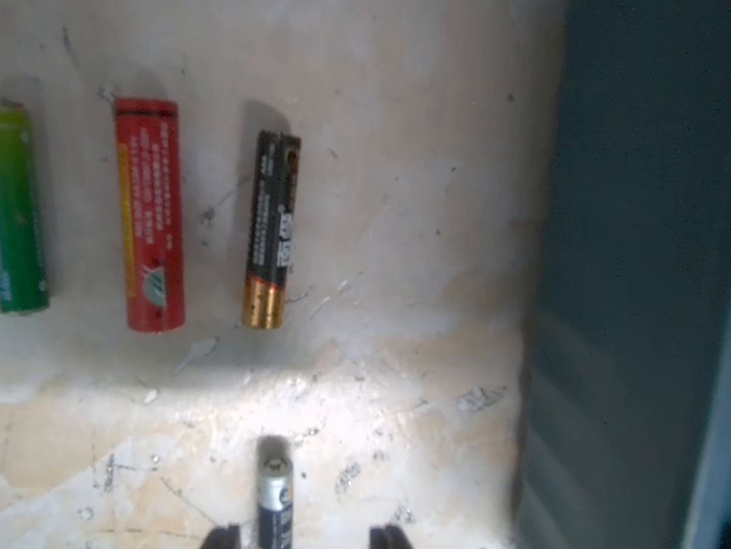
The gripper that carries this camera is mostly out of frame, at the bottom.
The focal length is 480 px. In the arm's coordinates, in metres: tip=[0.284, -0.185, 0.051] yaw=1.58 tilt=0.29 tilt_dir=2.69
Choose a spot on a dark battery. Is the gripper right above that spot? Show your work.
Dark battery: pixel (274, 468)
Where the gripper would land: (300, 442)
Error right in the picture ≈ -0.007 m
Error up in the picture ≈ -0.003 m
Picture right, in the arm's axes = (cos(yaw), sin(yaw)) = (cos(1.58), sin(1.58)) = (-0.009, 1.000)
Picture up, in the arm's axes = (-sin(yaw), cos(yaw)) = (-1.000, -0.009)
Move = error right · picture right + error up · picture up = -0.007 · (-0.009, 1.000) + (-0.003) · (-1.000, -0.009) = (0.003, -0.007) m
Target = tip + move = (0.284, -0.185) + (0.003, -0.007) = (0.287, -0.192) m
Distance to move = √(0.003² + (-0.007)²) = 0.008 m
Lined up (within 0.02 m)? 0.008 < 0.02, so yes
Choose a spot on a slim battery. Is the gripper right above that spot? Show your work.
Slim battery: pixel (1, 117)
Where the gripper would land: (300, 442)
Error right in the picture ≈ -0.060 m
Error up in the picture ≈ 0.080 m
Picture right, in the arm's axes = (cos(yaw), sin(yaw)) = (cos(1.58), sin(1.58)) = (-0.009, 1.000)
Picture up, in the arm's axes = (-sin(yaw), cos(yaw)) = (-1.000, -0.009)
Move = error right · picture right + error up · picture up = -0.060 · (-0.009, 1.000) + 0.080 · (-1.000, -0.009) = (-0.079, -0.061) m
Target = tip + move = (0.284, -0.185) + (-0.079, -0.061) = (0.205, -0.246) m
Distance to move = √((-0.079)² + (-0.061)²) = 0.100 m
Lined up (within 0.02 m)? 0.100 ≥ 0.02, so no
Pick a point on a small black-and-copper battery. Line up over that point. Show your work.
Small black-and-copper battery: pixel (279, 146)
Where the gripper would land: (300, 442)
Error right in the picture ≈ -0.004 m
Error up in the picture ≈ 0.074 m
Picture right, in the arm's axes = (cos(yaw), sin(yaw)) = (cos(1.58), sin(1.58)) = (-0.009, 1.000)
Picture up, in the arm's axes = (-sin(yaw), cos(yaw)) = (-1.000, -0.009)
Move = error right · picture right + error up · picture up = -0.004 · (-0.009, 1.000) + 0.074 · (-1.000, -0.009) = (-0.074, -0.005) m
Target = tip + move = (0.284, -0.185) + (-0.074, -0.005) = (0.210, -0.190) m
Distance to move = √((-0.074)² + (-0.005)²) = 0.074 m
Lined up to begin with (within 0.02 m)? 0.074 ≥ 0.02, so no
